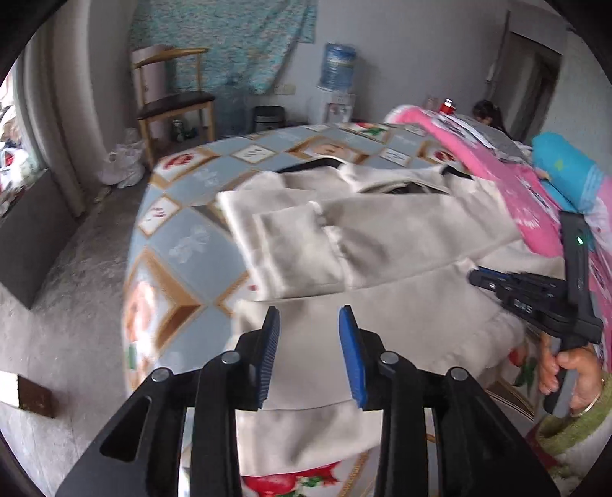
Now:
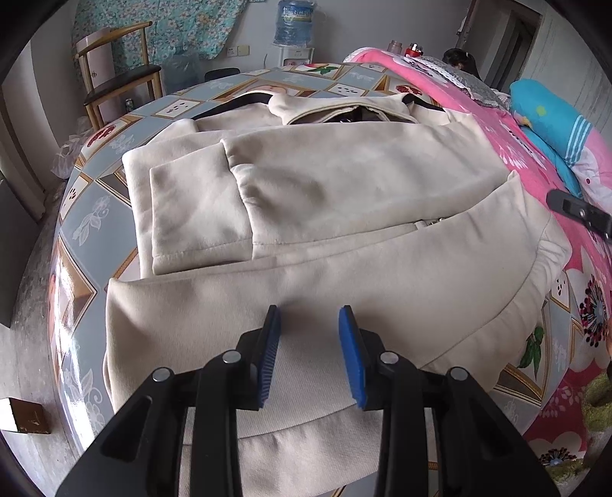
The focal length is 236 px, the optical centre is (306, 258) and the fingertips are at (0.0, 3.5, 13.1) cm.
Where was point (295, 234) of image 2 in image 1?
[373, 280]
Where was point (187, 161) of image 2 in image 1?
[288, 214]
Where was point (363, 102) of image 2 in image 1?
[412, 177]
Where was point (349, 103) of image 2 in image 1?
[402, 179]
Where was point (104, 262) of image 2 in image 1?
[214, 281]
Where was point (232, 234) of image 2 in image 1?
[334, 278]
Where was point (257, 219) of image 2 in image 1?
[348, 269]
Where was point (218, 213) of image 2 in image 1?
[321, 261]
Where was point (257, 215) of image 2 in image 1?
[348, 266]
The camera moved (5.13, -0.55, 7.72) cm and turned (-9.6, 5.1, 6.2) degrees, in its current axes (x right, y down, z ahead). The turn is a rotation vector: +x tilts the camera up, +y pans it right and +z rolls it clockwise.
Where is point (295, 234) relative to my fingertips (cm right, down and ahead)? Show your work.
Match in image 1: (373, 280)
Lens distortion: small
Without the rotation = (373, 280) rotated by (9.6, -5.1, -6.2) degrees = (351, 234)
Shift in x = 351 − 295 = 56 px
Pixels from centre = 351 − 306 = 45 px
Depth = (focal length × move right − pixels from centre × move ahead) ÷ shift = (236 × 5.13 − 45 × 7.72) ÷ 56 = (1210.68 − 347.4) ÷ 56 = 863.28 ÷ 56 = 15.4 cm
Right of the camera = (x − centre x) × depth ÷ focal length = (295 − 306) × 15.4 ÷ 236 = -0.7 cm
Down from the camera = (y − centre y) × depth ÷ focal length = (234 − 258) × 15.4 ÷ 236 = -1.6 cm
From the fingertips = (right, down, depth) − fingertips = (-0.7, -1.6, 15.4) − (0.0, 3.5, 13.1) = (-0.7, -5.1, 2.3) cm
Would closing now pinch that exact spot? no
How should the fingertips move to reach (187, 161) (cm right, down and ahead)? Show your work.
Match in image 1: (288, 214)
Lens distortion: too large to triangulate
Estimated depth ≈ 17.2 cm
Right of the camera ≈ -10.2 cm
Down from the camera ≈ -8.4 cm
From the fingertips = (right, down, depth) − fingertips = (-10.2, -8.4, 17.2) − (0.0, 3.5, 13.1) = (-10.2, -11.9, 4.1) cm
Would closing now pinch that exact spot? no
